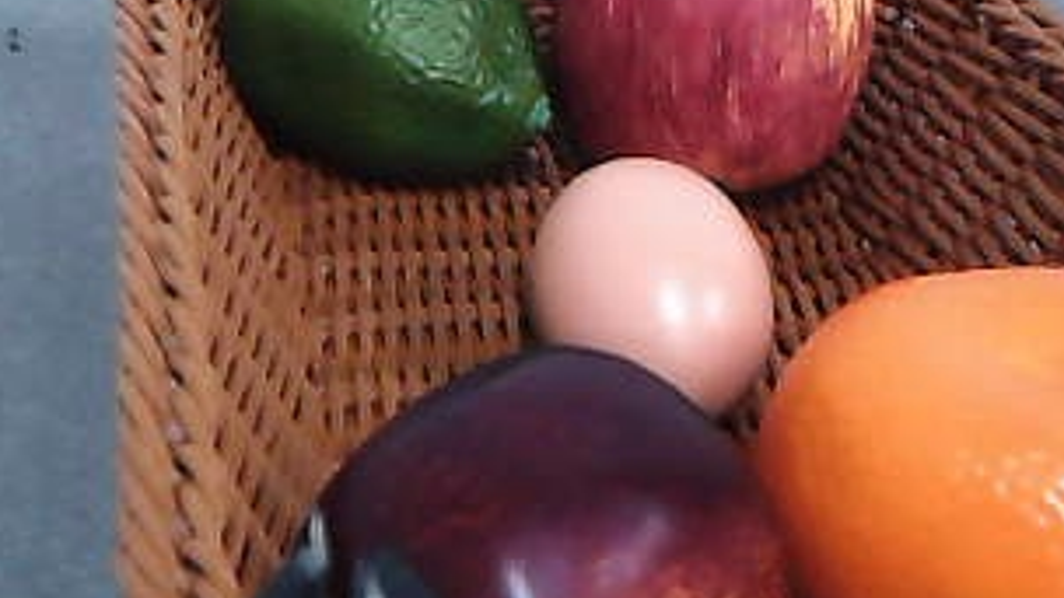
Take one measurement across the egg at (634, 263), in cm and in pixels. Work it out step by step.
Actual span: about 4.6 cm
Opposite edges: (544, 224), (776, 325)
Span in pixels = sqrt((776 - 544)^2 + (325 - 224)^2) = 253 px
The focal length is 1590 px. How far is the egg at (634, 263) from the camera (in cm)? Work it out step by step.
Depth = focal length * actual span / span in pixels = 1590 * 4.6 / 253 = 28.9 cm
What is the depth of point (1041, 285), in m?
0.24
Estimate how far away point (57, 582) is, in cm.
28.2
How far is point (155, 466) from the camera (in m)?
0.21
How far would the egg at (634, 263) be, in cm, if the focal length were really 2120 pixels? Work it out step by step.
Depth = focal length * actual span / span in pixels = 2120 * 4.6 / 253 = 38.5 cm
